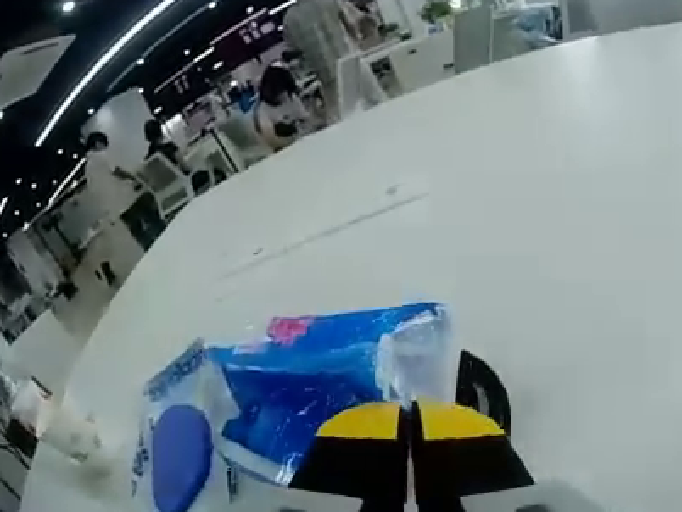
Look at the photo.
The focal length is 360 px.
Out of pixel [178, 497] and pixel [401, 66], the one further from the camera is pixel [401, 66].
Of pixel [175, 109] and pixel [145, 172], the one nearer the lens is pixel [145, 172].
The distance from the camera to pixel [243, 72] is 10 feet.
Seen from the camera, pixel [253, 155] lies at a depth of 9 feet.
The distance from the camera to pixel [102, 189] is 10 feet.
